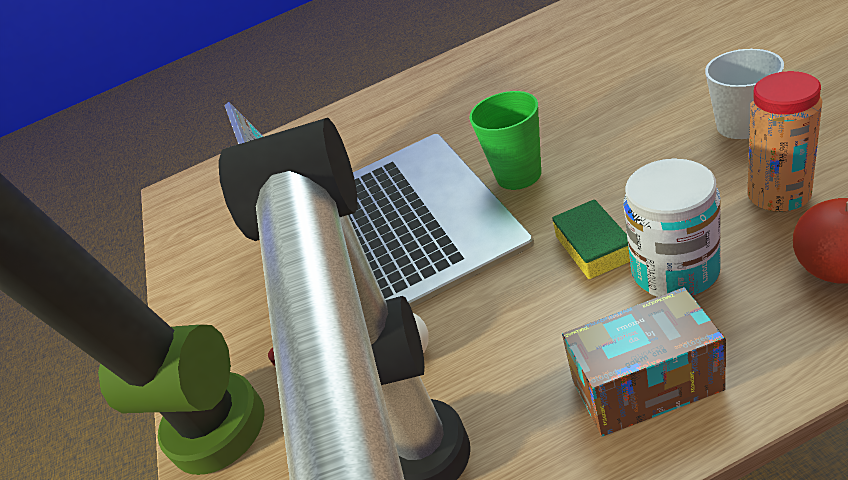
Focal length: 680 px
<question>Need depth of the box @ [646, 360] from the camera.</question>
<answer>Roughly 0.57 meters.</answer>
<question>Does the gap between the lens and the spot at [89, 39] exceed 1.5 meters?</question>
<answer>Yes.</answer>
<question>Looking at this photo, what's the depth of the jar @ [673, 227]?</question>
<answer>Roughly 0.63 meters.</answer>
<question>Please tell me the depth of the spot at [377, 479] as seen from the camera.</question>
<answer>Roughly 0.28 meters.</answer>
<question>Determine whether the spot at [689, 233] is positioned farther from the camera than the sponge @ [592, 238].</question>
<answer>No.</answer>
